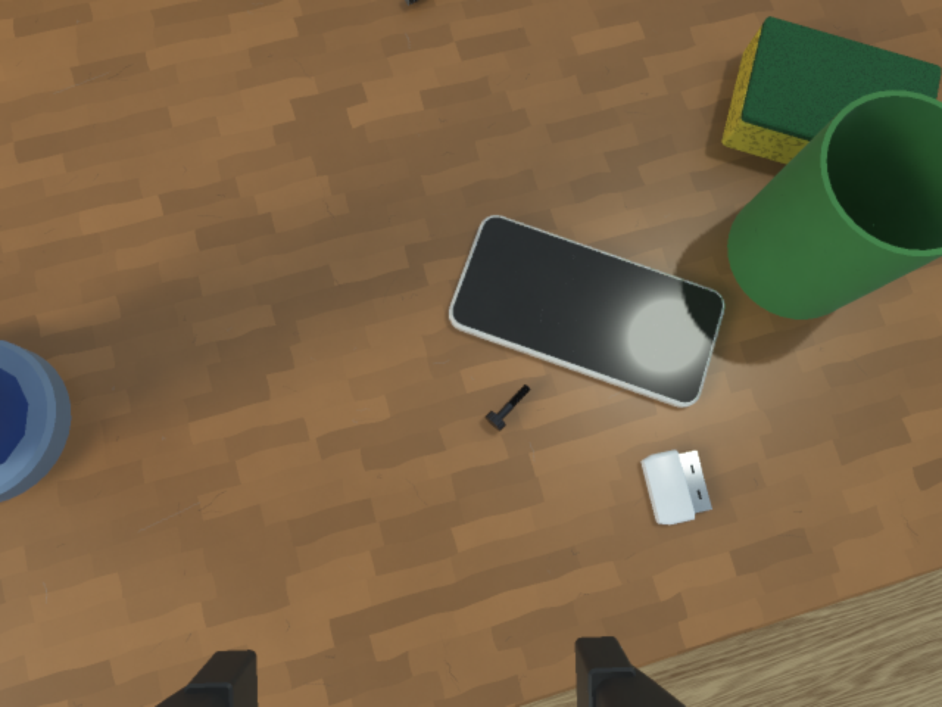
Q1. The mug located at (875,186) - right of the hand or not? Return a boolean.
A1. true

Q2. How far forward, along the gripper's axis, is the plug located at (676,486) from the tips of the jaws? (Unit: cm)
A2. 28

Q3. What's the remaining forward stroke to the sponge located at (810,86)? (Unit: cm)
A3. 30

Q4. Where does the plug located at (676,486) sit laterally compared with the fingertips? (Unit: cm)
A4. right: 13

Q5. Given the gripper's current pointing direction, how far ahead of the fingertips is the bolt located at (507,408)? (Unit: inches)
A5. 11

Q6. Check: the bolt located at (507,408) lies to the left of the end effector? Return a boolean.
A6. false

